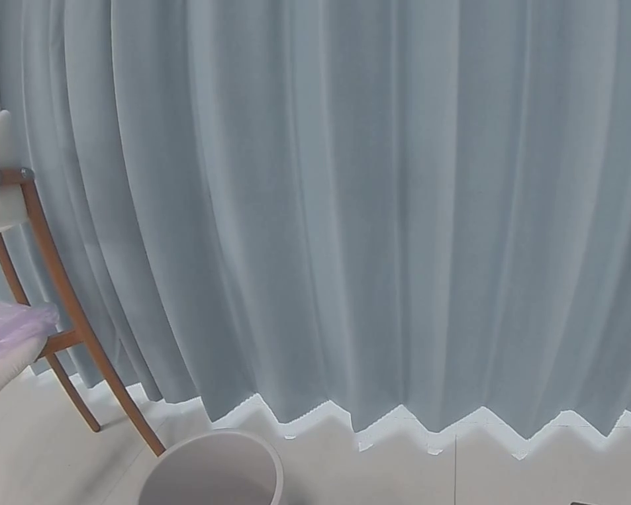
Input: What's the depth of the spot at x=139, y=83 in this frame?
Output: 608 mm.
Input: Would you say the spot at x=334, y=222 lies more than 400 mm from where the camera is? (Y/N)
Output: Y.
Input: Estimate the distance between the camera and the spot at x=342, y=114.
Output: 521 mm.
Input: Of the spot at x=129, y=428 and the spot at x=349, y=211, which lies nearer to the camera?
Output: The spot at x=349, y=211.
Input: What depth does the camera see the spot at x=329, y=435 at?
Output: 716 mm.
